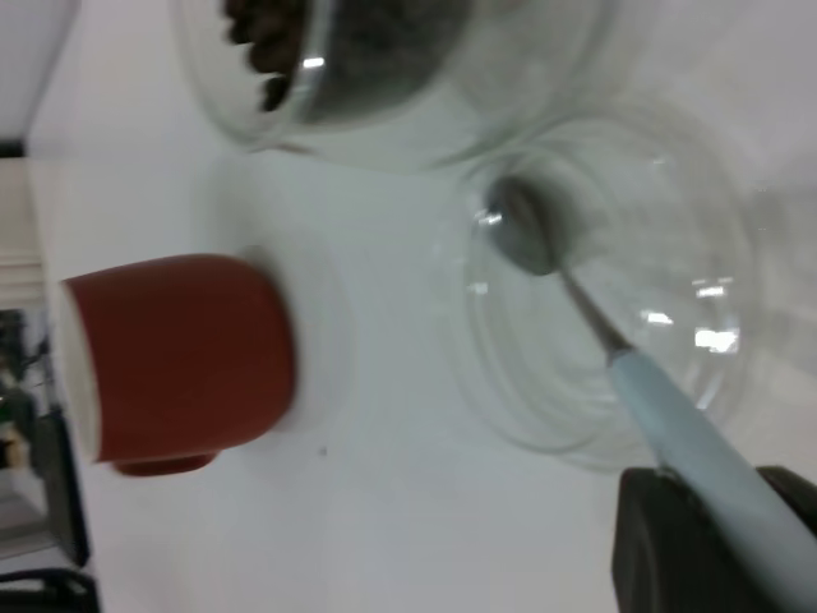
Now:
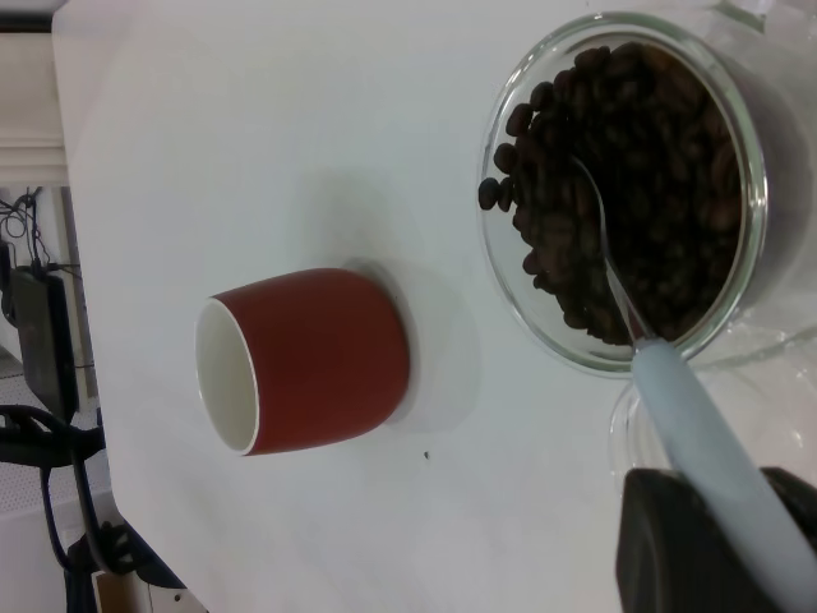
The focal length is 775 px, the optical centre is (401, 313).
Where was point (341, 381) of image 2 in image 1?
[201, 365]
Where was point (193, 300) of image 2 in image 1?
hidden
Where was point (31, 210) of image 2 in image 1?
[47, 355]
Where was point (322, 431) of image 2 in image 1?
[186, 428]
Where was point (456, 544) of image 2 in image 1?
[361, 559]
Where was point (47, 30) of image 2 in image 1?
[22, 153]
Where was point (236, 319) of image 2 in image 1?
[72, 300]
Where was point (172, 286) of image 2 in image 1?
hidden
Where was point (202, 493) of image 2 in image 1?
[164, 595]
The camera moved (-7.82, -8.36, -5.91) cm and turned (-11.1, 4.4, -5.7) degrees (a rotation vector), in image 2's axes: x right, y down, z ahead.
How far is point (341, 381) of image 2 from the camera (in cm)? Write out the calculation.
Same point in image 1: (201, 365)
Lens distortion: small
With the camera's turn undone = (201, 365) rotated by (11.1, -4.4, 5.7) degrees = (137, 190)
Parallax in x = 137 - 341 = -204 px
Pixels from centre = 137 - 401 = -264 px
Depth = (focal length * move right - pixels from centre * move ahead) / parallax = (775 * (-7.82) - (-264) * (-5.91)) / (-204) = (-6060.5 - 1560.24) / (-204) = -7620.74 / (-204) = 37.4 cm
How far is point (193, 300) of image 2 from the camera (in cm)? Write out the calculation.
Same point in image 1: hidden, so can't triangulate
Estimated depth ~ 65.3 cm
